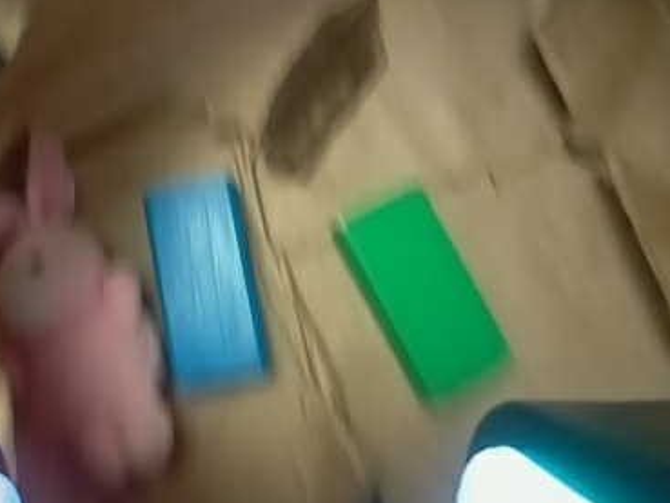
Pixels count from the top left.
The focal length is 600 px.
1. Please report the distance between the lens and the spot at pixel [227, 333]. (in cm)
17.8 centimeters.
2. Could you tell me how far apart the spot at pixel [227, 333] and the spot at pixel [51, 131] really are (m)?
0.086 meters.
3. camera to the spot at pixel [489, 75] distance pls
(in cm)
21.1 centimeters.
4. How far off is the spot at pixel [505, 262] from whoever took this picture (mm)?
204 millimeters.
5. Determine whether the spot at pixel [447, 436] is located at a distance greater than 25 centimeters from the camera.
No.
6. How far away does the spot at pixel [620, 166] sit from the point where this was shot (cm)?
20.7 centimeters.
